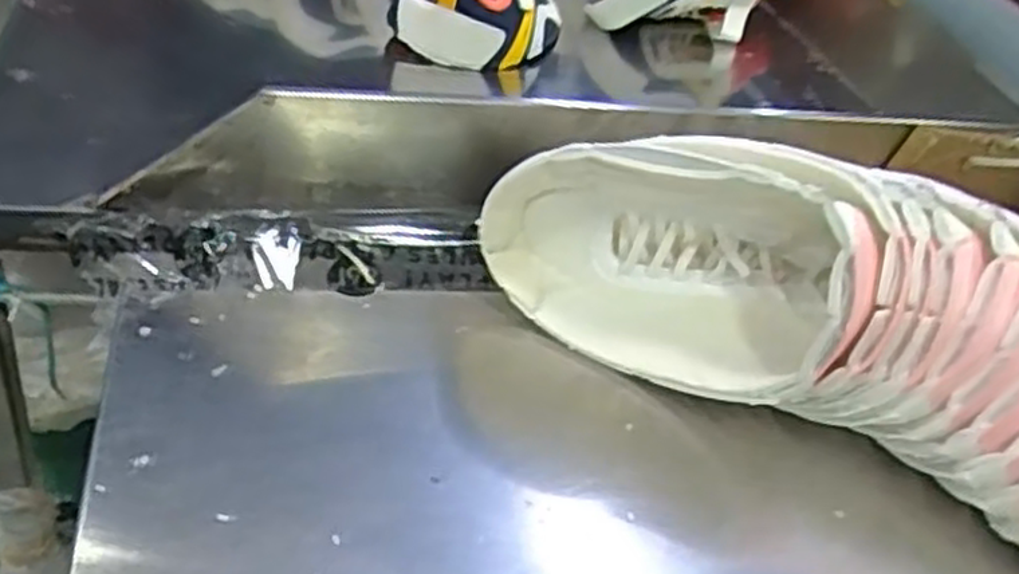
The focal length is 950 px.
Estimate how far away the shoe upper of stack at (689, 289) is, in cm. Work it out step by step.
Endpoints: (477, 221), (845, 309)
Actual span ≈ 22.7 cm
Span in the image = sqrt((845 - 477)^2 + (309 - 221)^2) = 378 px
Depth = focal length * actual span / span in the image = 950 * 22.7 / 378 = 57.1 cm
